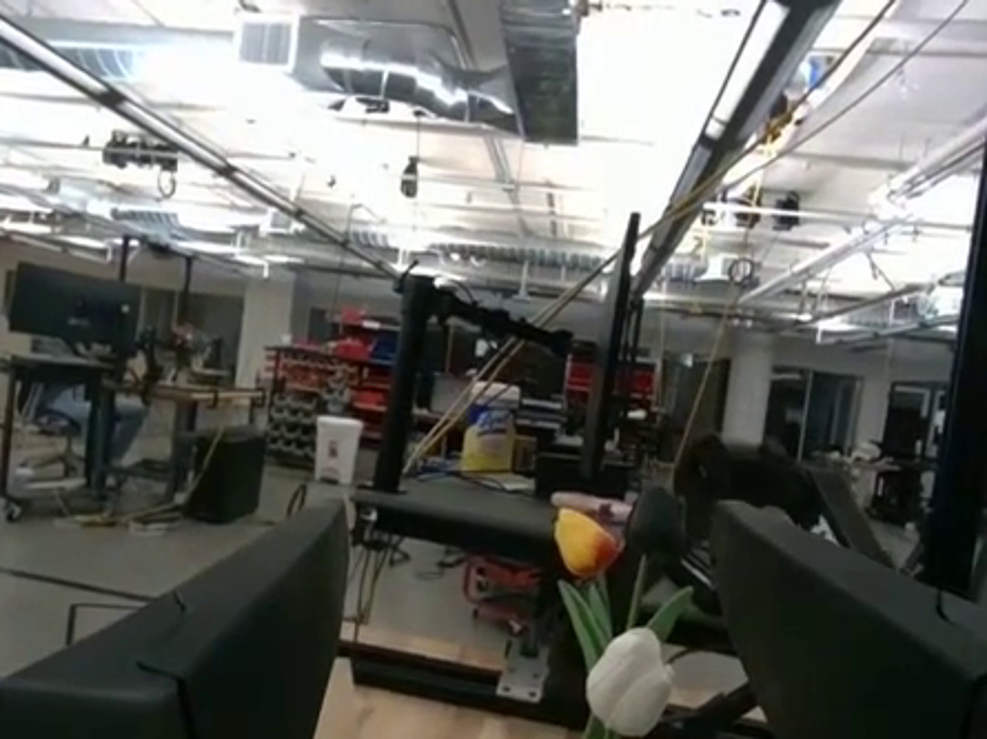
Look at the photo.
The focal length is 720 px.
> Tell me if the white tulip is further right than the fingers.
Yes.
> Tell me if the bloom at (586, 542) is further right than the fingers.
Yes.
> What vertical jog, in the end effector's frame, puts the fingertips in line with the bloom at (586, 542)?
Down 0.178 metres.
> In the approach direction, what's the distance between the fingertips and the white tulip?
0.156 metres.
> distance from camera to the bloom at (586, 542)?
0.449 metres.
